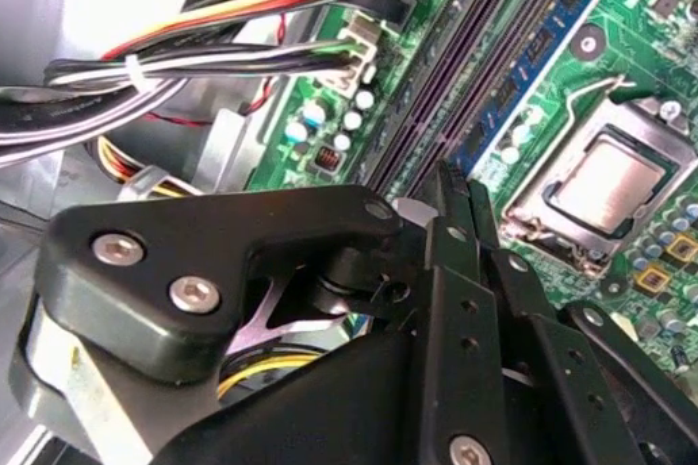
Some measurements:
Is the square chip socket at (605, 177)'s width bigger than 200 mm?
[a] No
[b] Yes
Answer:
a
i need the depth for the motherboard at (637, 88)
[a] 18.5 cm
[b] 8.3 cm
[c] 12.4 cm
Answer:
a
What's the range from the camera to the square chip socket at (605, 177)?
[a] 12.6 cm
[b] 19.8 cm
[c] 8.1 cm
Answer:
b
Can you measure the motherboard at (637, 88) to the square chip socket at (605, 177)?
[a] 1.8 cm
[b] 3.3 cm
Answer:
b
